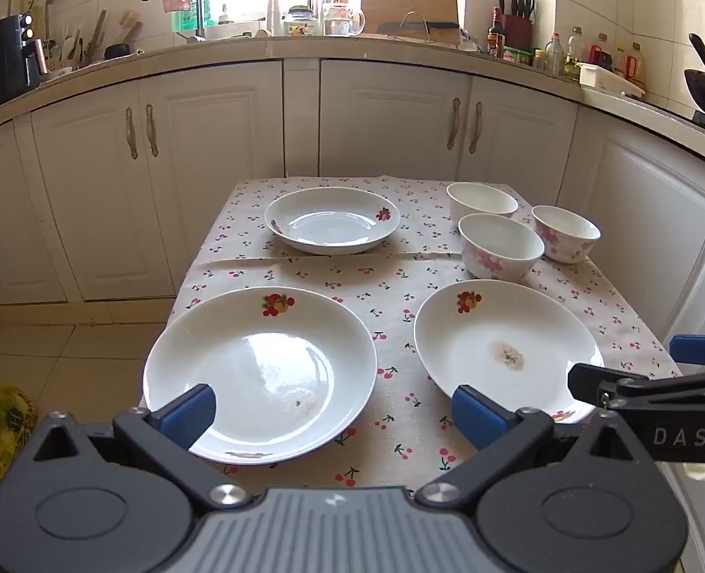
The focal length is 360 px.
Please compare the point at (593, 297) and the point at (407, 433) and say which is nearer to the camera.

point at (407, 433)

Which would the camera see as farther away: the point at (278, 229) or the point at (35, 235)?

point at (35, 235)

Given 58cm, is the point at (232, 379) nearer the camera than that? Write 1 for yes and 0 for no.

1

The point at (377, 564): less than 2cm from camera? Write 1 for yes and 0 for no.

0

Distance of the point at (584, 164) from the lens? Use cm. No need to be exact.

87

